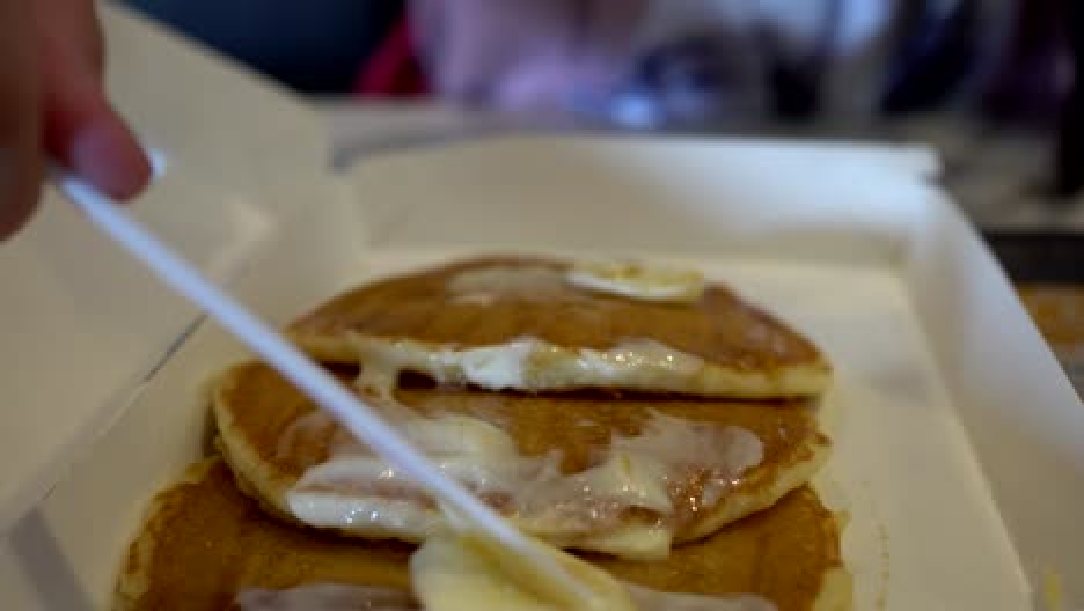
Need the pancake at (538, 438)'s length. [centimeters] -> Approximately 11.9 cm.
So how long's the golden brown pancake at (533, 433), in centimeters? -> Approximately 12.4 cm.
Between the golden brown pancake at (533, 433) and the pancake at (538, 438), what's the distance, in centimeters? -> Approximately 0.2 cm.
